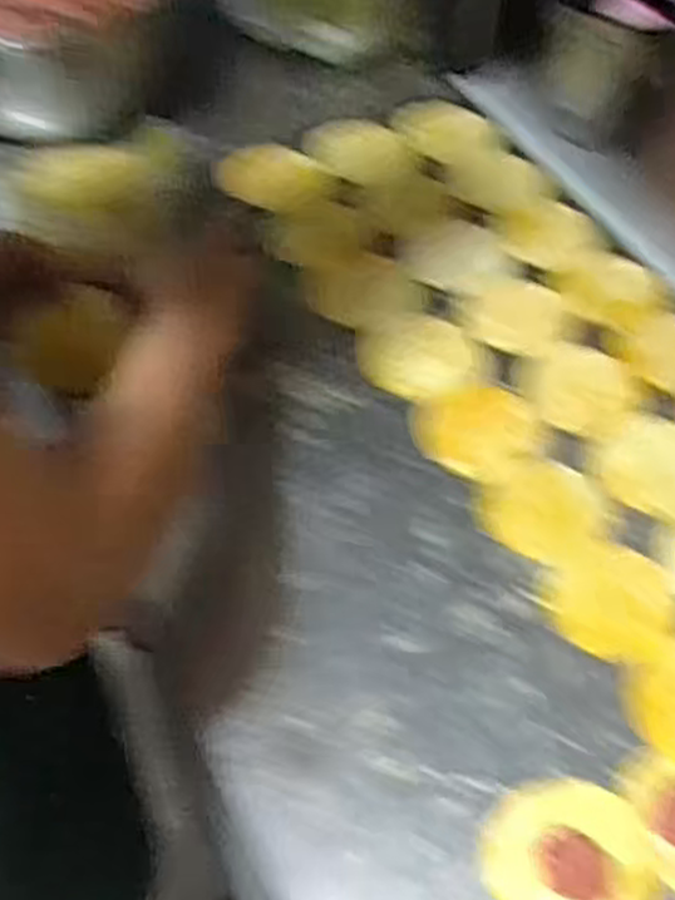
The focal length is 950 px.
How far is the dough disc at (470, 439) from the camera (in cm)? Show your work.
Edges: (412, 433), (546, 433)
Physical span ≈ 9.6 cm
Span in the image = 546 − 412 = 134 px
Depth = focal length × physical span ÷ span in the image = 950 × 9.6 ÷ 134 = 68.1 cm
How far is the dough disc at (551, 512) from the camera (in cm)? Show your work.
Edges: (475, 511), (610, 511)
Physical span ≈ 9.1 cm
Span in the image = 610 − 475 = 135 px
Depth = focal length × physical span ÷ span in the image = 950 × 9.1 ÷ 135 = 64.0 cm
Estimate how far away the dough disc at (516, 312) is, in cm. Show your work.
Edges: (461, 317), (571, 317)
Physical span ≈ 8.7 cm
Span in the image = 571 − 461 = 110 px
Depth = focal length × physical span ÷ span in the image = 950 × 8.7 ÷ 110 = 75.1 cm
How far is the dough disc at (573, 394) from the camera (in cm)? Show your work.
Edges: (540, 414), (622, 364)
Physical span ≈ 7.2 cm
Span in the image = √((622 − 540)² + (414 − 364)²) = 96 px
Depth = focal length × physical span ÷ span in the image = 950 × 7.2 ÷ 96 = 71.2 cm
